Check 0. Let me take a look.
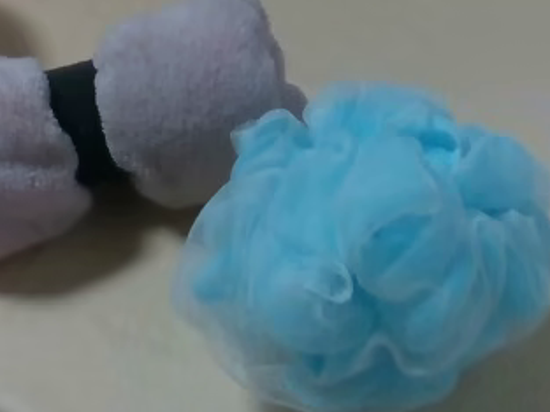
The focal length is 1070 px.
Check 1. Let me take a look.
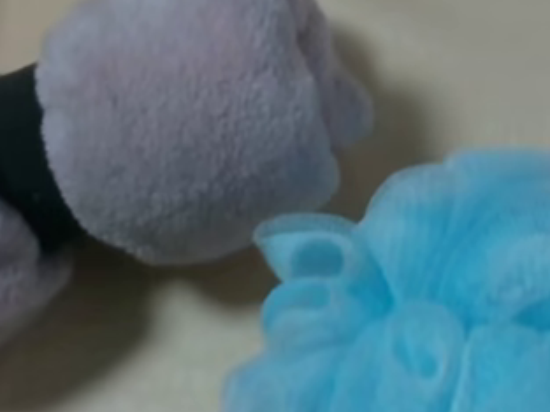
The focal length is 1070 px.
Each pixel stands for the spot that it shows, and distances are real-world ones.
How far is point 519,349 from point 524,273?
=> 2.2 centimeters.
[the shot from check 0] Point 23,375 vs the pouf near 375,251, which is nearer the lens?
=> The pouf near 375,251.
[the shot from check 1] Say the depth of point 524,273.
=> 23.9 centimeters.
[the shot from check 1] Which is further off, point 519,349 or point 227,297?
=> Point 227,297.
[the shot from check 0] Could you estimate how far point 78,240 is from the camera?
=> 51.5 centimeters.
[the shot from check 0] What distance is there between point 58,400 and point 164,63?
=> 15.1 centimeters.
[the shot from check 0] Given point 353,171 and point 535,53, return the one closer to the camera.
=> Point 353,171.
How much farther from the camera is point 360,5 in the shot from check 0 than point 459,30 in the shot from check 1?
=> 24.4 centimeters.
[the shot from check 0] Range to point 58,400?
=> 45.1 centimeters.
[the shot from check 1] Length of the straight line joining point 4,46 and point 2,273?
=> 13.1 centimeters.
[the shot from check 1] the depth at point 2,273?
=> 32.2 centimeters.
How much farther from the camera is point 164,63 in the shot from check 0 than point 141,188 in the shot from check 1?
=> 16.3 centimeters.
